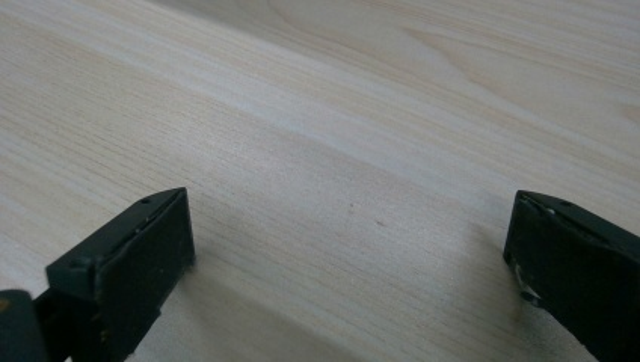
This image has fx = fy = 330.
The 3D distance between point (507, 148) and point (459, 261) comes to 5 cm.
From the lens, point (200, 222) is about 10 cm away.
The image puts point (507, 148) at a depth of 12 cm.
